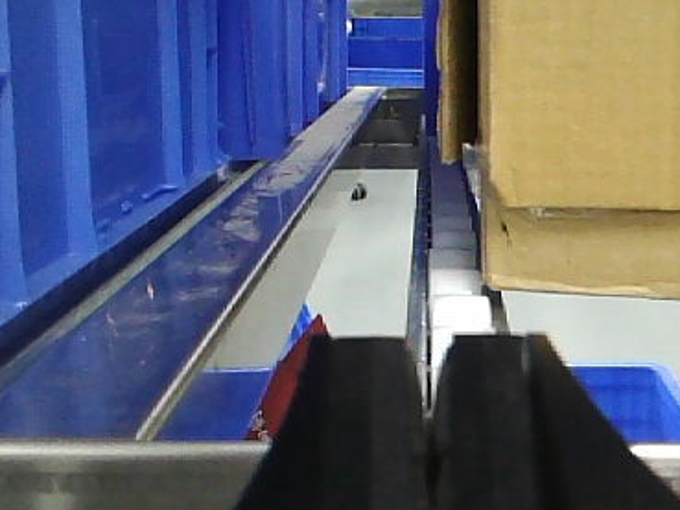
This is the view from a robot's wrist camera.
Where along the depth axis is the spot at pixel (161, 466), counting from the camera? I need it in centimetres.
Close to 20.3 centimetres.
Give an estimate of the distance between the spot at pixel (231, 463) and the spot at pixel (273, 498). I need it in centimetres.
12.0 centimetres or so.
Tell me the distance between the spot at pixel (467, 242) and the spot at pixel (48, 0). I need it in centimetres.
19.7 centimetres or so.
depth from camera for the spot at pixel (599, 52)
I need it in centimetres.
31.1 centimetres, roughly.
At what distance from the camera does the spot at pixel (48, 0) appear? I need it in centimetres.
Its depth is about 32.8 centimetres.
Looking at this photo, what's the depth of the spot at pixel (273, 498)? I need it in centimetres.
About 8.6 centimetres.
